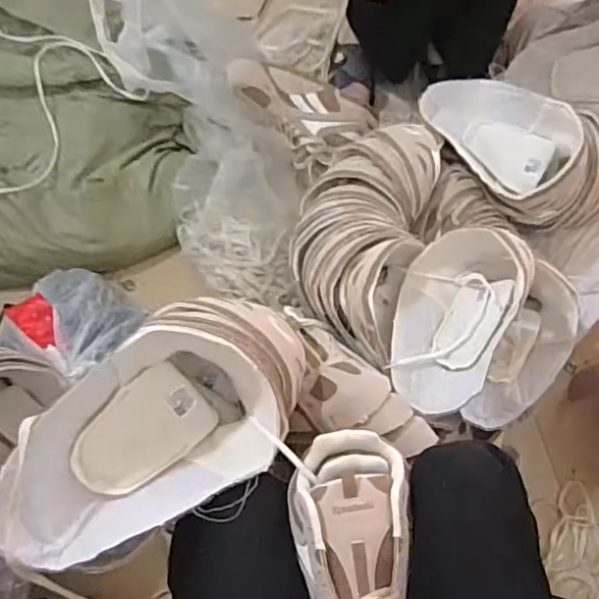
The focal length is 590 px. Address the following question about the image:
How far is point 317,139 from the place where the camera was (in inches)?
41.76

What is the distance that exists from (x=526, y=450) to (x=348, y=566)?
1.596ft

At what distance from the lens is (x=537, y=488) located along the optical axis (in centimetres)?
81.7

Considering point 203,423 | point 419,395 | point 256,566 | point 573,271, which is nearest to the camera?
point 256,566

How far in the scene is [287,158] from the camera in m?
1.11

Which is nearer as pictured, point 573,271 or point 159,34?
point 573,271

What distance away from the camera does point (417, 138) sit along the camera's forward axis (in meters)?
0.92

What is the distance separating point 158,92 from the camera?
110.6cm

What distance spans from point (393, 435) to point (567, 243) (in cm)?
56.6

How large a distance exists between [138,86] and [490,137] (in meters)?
0.57

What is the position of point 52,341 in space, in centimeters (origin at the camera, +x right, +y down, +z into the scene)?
(-36.9, 8.0, 95.7)

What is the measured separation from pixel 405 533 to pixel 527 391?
34.1cm

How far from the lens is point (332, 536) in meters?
0.46

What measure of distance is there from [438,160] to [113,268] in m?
0.57

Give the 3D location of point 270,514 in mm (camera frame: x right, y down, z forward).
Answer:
(-25, 197, 509)

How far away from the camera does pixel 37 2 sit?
4.024ft

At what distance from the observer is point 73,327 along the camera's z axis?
0.96 metres

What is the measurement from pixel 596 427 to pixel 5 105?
43.44 inches

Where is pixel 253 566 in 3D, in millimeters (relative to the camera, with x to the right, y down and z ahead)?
(-39, 235, 484)

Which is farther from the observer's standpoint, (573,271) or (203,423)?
(573,271)

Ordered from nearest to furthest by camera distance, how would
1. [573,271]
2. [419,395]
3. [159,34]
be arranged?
[419,395] → [573,271] → [159,34]

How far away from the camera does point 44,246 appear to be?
3.508 feet

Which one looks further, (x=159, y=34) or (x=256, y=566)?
(x=159, y=34)
